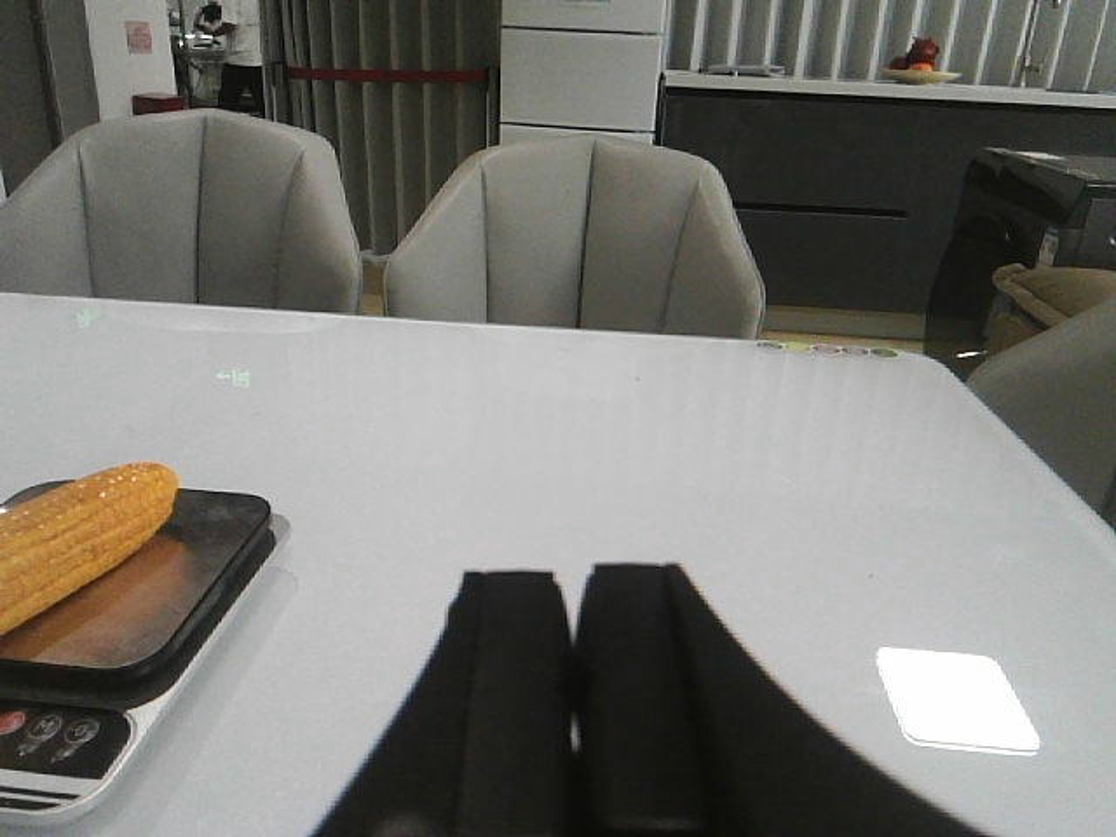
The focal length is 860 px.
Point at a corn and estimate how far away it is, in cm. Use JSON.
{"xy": [72, 532], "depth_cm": 36.7}
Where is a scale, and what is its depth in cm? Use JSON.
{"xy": [98, 666], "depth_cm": 33.7}
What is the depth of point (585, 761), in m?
0.082
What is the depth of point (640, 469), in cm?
59.4
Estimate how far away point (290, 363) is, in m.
0.760
